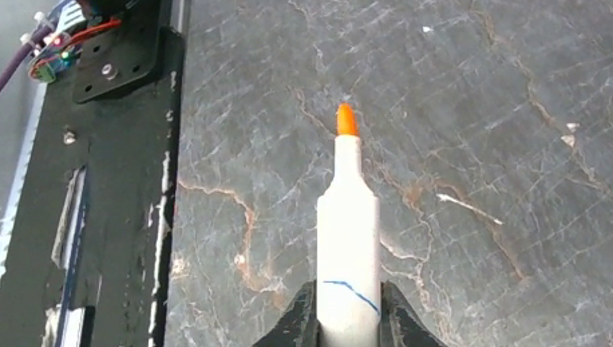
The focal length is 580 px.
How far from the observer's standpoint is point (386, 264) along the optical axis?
0.834ft

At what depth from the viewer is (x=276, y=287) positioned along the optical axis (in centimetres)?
27.4

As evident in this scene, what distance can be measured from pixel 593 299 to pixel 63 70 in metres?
0.406

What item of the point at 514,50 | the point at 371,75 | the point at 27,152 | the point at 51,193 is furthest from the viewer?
the point at 27,152

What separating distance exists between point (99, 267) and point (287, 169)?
0.397ft

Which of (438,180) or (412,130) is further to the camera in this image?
(412,130)

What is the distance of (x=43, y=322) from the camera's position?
0.323 m

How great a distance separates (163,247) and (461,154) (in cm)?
16.6

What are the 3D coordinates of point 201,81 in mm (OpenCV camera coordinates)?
(-66, -58, 386)

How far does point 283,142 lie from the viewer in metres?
0.324

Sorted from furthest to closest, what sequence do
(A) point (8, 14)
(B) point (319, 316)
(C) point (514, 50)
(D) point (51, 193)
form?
(A) point (8, 14) → (D) point (51, 193) → (C) point (514, 50) → (B) point (319, 316)

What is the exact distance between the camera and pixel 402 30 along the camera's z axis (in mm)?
331

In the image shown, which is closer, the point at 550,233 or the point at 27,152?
the point at 550,233

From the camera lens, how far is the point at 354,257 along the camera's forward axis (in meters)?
0.114

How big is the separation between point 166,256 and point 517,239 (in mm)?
184

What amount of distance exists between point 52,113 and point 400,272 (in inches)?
11.84

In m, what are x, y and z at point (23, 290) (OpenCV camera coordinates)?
(-0.164, 0.068, 0.345)

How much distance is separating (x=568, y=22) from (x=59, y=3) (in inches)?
16.63

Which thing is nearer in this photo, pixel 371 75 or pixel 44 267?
pixel 371 75

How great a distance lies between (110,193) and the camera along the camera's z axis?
0.361m

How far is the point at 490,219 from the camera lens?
24.4cm

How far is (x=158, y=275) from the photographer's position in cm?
31.1

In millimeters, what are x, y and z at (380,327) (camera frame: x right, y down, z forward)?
(14, 29, 108)
